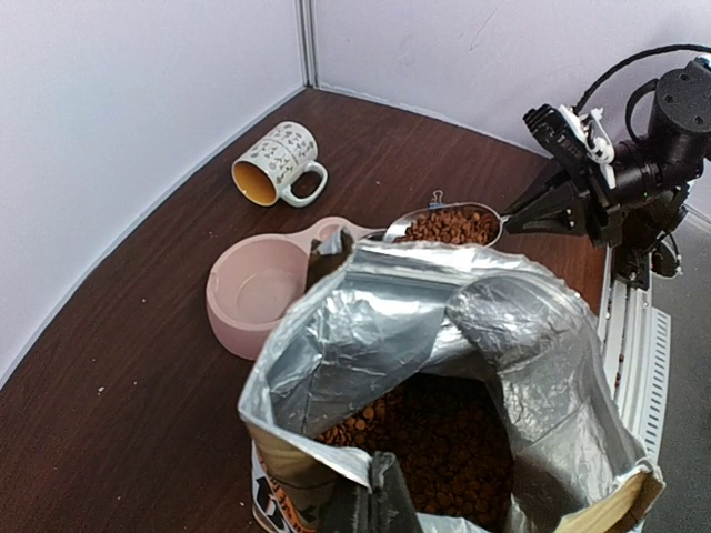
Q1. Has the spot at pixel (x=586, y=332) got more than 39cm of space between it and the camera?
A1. No

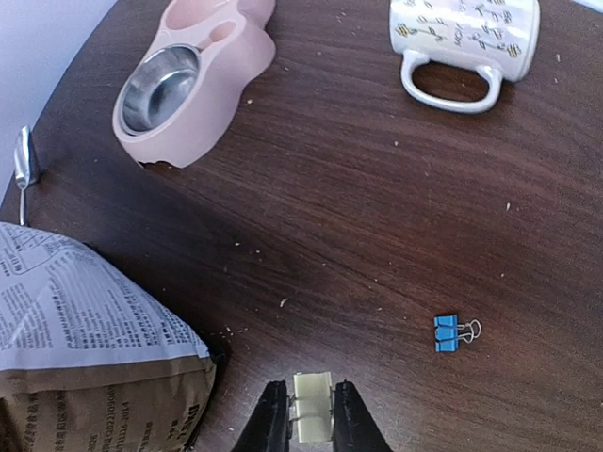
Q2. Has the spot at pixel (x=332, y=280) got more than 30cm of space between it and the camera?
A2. No

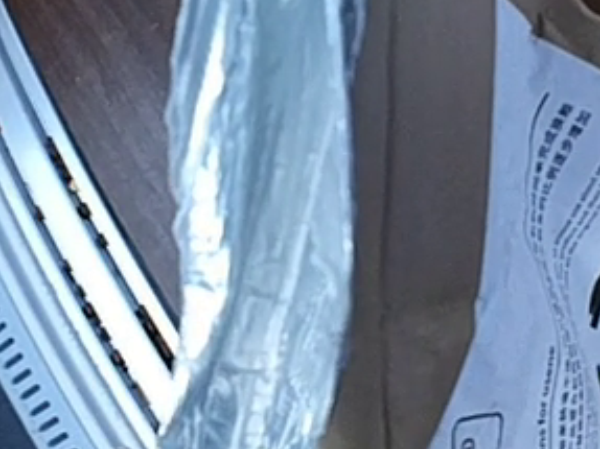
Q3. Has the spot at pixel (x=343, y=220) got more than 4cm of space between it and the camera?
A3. Yes

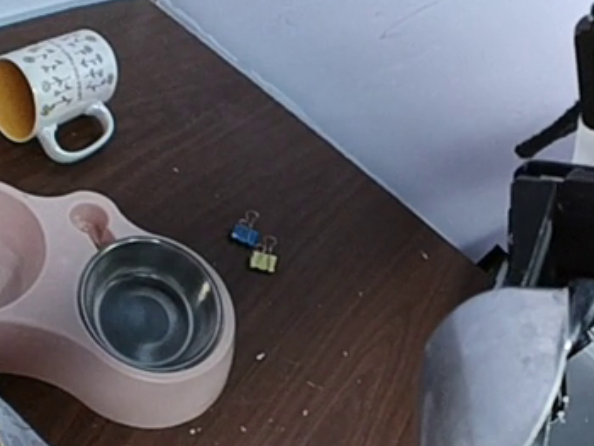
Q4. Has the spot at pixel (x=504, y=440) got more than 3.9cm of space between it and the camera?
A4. Yes

